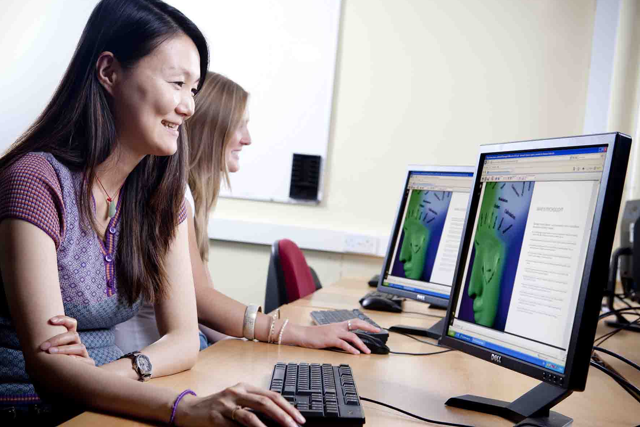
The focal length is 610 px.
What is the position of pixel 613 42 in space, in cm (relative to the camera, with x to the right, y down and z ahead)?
(171, -99, 358)

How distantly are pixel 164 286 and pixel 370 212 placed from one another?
249 centimetres

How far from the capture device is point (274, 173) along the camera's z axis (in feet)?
12.5

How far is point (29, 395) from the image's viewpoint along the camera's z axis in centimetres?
117

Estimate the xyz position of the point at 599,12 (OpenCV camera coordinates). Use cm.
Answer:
(163, -117, 358)

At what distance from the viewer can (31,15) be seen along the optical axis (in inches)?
155

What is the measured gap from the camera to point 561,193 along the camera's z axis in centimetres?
103

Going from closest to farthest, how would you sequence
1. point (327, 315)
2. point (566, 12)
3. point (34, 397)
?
point (34, 397) → point (327, 315) → point (566, 12)

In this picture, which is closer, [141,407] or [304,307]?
[141,407]

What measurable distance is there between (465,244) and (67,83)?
2.97ft

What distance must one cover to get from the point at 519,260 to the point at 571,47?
299cm

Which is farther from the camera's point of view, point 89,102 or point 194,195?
point 194,195

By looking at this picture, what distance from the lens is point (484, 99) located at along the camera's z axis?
145 inches

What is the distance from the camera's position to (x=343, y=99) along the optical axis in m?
3.79

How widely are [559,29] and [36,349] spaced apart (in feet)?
11.4

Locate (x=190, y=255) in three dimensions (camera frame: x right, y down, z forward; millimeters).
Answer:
(-387, 125, 1818)

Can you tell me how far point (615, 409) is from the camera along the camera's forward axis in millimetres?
1177

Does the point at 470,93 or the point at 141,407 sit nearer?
the point at 141,407

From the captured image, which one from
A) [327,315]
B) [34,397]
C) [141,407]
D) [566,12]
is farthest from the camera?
[566,12]

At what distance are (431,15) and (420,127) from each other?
26.7 inches

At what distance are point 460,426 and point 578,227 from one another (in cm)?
37

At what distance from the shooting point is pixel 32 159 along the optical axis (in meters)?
1.17

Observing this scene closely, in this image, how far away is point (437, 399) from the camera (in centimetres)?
113
